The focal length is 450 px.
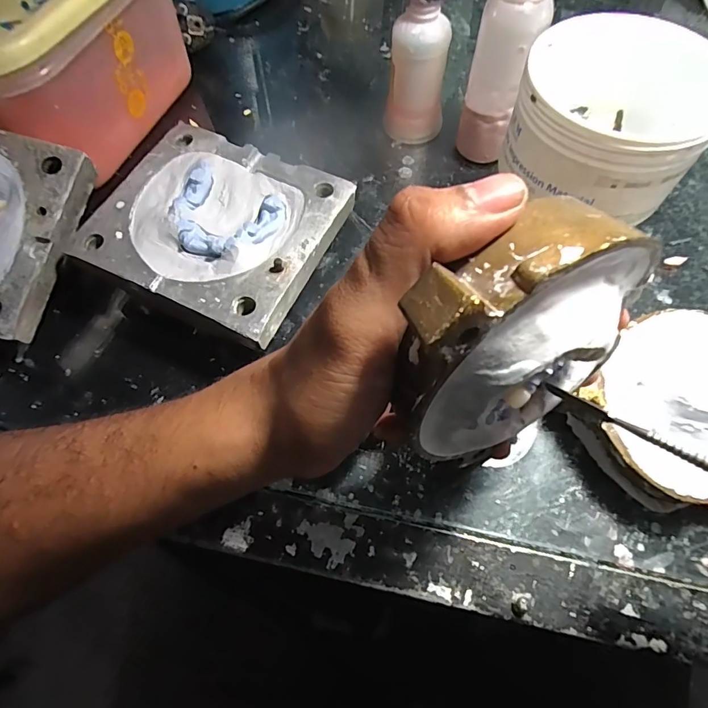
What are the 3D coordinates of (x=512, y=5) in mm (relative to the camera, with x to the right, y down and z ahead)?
(85, -187, 244)

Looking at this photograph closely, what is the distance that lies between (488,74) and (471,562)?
0.273 m

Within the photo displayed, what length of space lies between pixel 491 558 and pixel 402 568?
0.143ft

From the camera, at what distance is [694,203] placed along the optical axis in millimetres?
311

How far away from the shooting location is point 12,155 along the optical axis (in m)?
0.255

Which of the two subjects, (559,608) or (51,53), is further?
(51,53)

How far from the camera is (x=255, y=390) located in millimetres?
160

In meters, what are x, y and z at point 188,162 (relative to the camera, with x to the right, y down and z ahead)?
(-0.099, -0.115, 0.273)

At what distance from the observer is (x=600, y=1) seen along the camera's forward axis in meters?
0.413

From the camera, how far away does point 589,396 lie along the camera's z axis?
0.217 meters

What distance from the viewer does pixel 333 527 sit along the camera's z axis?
22.8 centimetres

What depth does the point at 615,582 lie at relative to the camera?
0.709ft

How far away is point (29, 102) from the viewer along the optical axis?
0.243 metres

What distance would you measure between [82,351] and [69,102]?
0.483 ft

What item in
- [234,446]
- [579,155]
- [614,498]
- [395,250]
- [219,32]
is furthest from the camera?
[219,32]

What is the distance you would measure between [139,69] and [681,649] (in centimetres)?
44.4

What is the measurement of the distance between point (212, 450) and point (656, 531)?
0.704 feet

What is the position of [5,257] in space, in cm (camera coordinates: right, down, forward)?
(-18.7, -5.2, 24.4)

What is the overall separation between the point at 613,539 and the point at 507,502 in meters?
0.053

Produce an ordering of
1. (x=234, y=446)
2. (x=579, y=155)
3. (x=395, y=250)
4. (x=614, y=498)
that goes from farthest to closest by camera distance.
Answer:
(x=614, y=498) → (x=579, y=155) → (x=234, y=446) → (x=395, y=250)

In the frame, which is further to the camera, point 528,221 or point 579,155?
point 579,155

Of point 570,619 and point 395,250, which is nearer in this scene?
point 395,250

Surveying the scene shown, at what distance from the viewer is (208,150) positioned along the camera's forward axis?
0.281m
